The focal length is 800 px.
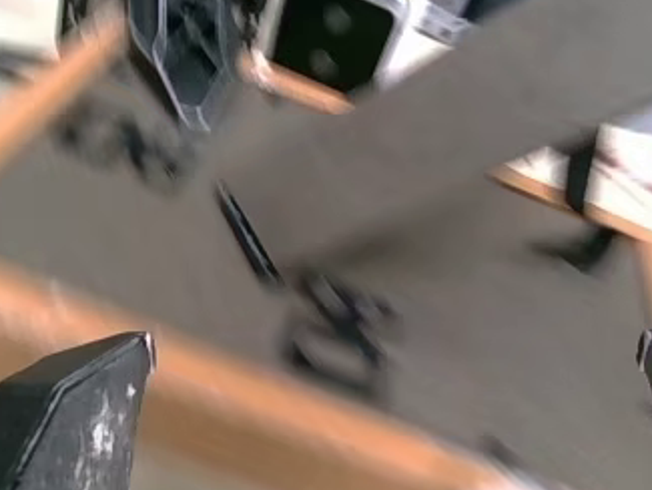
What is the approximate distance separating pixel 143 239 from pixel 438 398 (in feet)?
0.231

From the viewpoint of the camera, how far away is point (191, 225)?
18.0 centimetres

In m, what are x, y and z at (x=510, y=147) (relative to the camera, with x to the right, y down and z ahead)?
(0.038, -0.020, 0.165)

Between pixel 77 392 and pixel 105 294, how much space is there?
3.05 inches

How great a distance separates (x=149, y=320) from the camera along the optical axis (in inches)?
5.94

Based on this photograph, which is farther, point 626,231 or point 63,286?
point 626,231

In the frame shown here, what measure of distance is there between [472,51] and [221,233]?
6.8 centimetres

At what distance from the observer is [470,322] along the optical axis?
182 mm

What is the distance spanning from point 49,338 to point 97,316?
0.034 feet

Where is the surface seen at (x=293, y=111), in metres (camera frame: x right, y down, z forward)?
(-0.009, -0.038, 0.226)

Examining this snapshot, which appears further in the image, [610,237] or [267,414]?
[610,237]

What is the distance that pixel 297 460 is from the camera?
14.4 cm

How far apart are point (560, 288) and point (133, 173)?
0.112 m

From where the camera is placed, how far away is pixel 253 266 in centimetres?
17.7

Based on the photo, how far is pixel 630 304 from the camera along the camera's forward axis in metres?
0.214

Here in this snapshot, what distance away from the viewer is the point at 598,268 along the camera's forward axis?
0.223m

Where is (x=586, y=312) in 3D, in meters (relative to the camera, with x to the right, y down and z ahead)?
(0.067, 0.017, 0.203)

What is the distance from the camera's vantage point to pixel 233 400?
0.142m

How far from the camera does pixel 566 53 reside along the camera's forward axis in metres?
0.160

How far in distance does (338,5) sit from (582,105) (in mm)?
128
